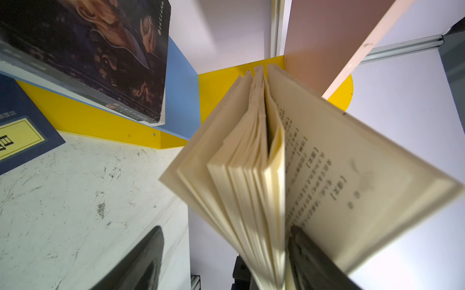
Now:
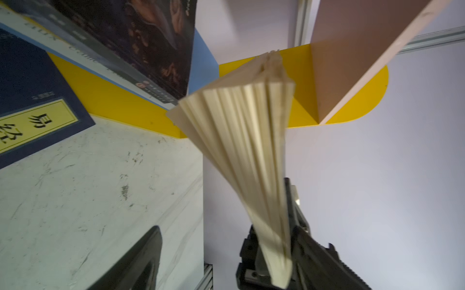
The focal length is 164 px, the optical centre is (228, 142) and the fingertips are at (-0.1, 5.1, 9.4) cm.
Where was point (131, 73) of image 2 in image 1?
[99, 96]
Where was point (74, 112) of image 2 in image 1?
[40, 131]
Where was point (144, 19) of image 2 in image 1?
[112, 43]
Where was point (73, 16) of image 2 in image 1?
[30, 50]
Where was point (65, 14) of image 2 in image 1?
[21, 49]
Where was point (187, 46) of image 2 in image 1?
[160, 65]
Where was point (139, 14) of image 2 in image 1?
[106, 39]
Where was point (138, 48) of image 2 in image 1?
[106, 73]
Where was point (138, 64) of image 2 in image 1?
[107, 88]
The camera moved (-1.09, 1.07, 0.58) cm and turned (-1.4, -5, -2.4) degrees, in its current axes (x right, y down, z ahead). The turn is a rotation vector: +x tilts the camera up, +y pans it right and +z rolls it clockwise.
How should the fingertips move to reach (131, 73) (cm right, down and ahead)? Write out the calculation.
Same point in image 1: (99, 96)
Lens distortion: small
Without the rotation = (99, 96) rotated by (1.4, 5, 2.4) degrees = (122, 90)
Parallax in y = 90 - 73 = 17 px
Pixels from centre = 90 - 142 = -52 px
Depth = (focal length · move down - pixels from centre · move ahead) / parallax = (164 · 1.07 - (-52) · 0.58) / 17 = (175.48 - (-30.16)) / 17 = 205.64 / 17 = 12.1 cm
Right of the camera ≈ -7.2 cm
Down from the camera ≈ -4.8 cm
From the fingertips = (right, down, depth) - fingertips = (-7.2, -4.8, 12.1) - (-0.1, 5.1, 9.4) = (-7.1, -9.9, 2.7) cm
Would the fingertips close on that exact spot? no
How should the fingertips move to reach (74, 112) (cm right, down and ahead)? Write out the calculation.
Same point in image 1: (40, 131)
Lens distortion: small
Without the rotation = (40, 131) rotated by (1.4, 5, 2.4) degrees = (70, 121)
Parallax in y = 121 - 112 = 9 px, too small to triangulate
Estimated depth ≈ 22.5 cm
Right of the camera ≈ -21.2 cm
Down from the camera ≈ -3.9 cm
From the fingertips = (right, down, depth) - fingertips = (-21.2, -3.9, 22.5) - (-0.1, 5.1, 9.4) = (-21.1, -9.0, 13.1) cm
Would the fingertips close on that exact spot? no
